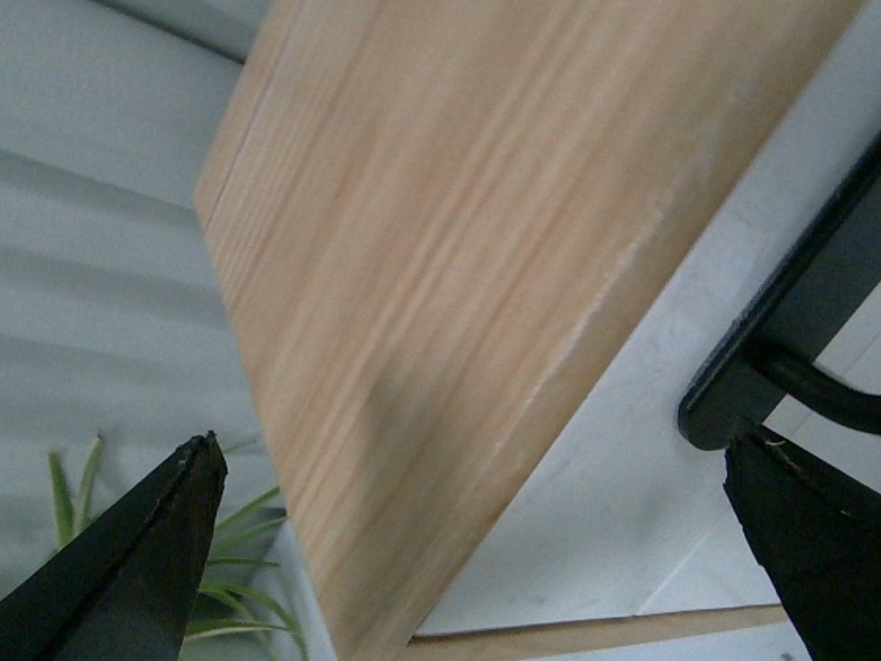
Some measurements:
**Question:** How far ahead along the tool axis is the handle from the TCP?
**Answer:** 26 mm.

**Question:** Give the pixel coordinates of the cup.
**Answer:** This photo doesn't show any cup.

